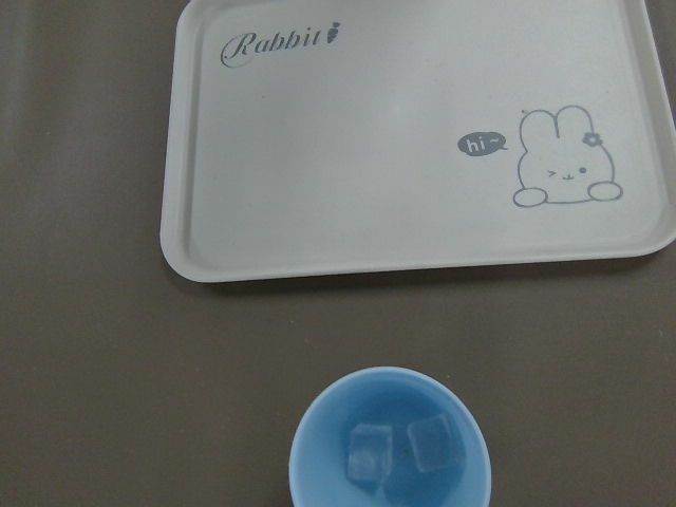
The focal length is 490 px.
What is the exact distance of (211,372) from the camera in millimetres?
292

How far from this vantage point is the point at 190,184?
32.7 centimetres

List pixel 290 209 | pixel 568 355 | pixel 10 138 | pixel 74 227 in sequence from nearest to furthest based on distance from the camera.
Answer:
pixel 568 355
pixel 290 209
pixel 74 227
pixel 10 138

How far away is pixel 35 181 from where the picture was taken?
350mm

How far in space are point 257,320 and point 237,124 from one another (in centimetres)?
13.6

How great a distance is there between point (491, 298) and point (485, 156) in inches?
3.44

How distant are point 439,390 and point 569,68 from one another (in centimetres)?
22.6

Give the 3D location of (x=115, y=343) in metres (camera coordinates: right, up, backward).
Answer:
(-0.141, -0.058, -0.307)

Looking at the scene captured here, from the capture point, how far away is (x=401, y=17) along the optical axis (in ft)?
1.098

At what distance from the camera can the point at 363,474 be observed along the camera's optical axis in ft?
0.807

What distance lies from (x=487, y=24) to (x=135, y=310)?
0.294 meters

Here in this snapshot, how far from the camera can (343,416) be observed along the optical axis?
0.757 ft

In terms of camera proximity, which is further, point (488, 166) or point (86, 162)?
point (86, 162)

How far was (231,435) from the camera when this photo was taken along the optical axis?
0.280 metres

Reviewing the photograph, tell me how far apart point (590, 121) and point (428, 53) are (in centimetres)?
11.1

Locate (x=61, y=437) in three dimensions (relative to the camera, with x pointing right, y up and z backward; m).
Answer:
(-0.169, -0.113, -0.296)

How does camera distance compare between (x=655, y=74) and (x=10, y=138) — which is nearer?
(x=655, y=74)

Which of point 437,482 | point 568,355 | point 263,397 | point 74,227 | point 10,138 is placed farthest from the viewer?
point 10,138

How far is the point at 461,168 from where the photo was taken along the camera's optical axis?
0.299 meters

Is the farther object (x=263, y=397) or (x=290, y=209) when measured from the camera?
(x=290, y=209)

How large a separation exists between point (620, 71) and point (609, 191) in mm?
80

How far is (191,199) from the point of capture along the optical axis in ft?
1.064

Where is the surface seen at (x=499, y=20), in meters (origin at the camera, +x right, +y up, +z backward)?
(0.105, 0.153, -0.321)
